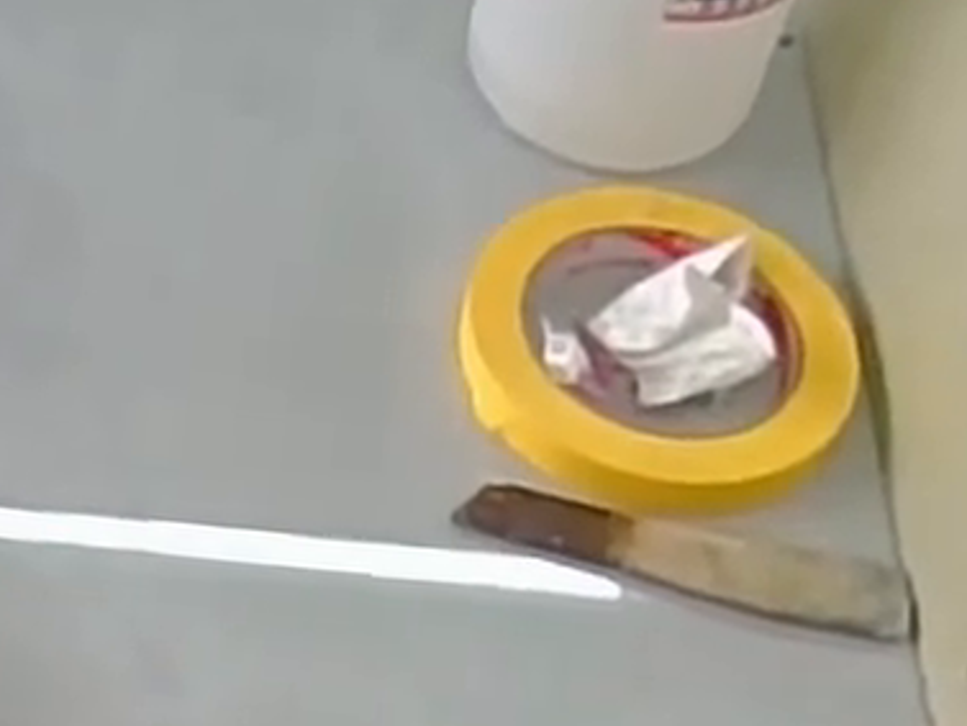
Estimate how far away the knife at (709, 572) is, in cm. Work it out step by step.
Edges: (457, 509), (910, 610)
True size parallel to the image plane: about 12.3 cm
Apparent size = sqrt((910 - 457)^2 + (610 - 509)^2) = 464 px
Focal length: about 1990 px
Depth = focal length * true size / apparent size = 1990 * 12.3 / 464 = 52.8 cm
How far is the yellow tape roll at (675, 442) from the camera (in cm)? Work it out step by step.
Edges: (457, 347), (859, 347)
True size parallel to the image plane: about 11.5 cm
Apparent size = 859 - 457 = 402 px
Depth = focal length * true size / apparent size = 1990 * 11.5 / 402 = 56.9 cm
